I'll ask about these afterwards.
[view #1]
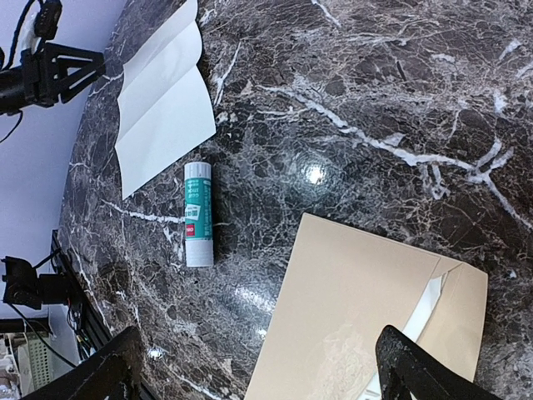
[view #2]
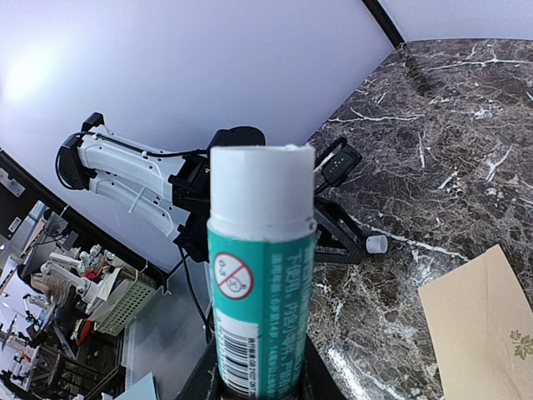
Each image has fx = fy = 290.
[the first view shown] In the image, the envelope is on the right.
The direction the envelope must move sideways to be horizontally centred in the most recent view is left.
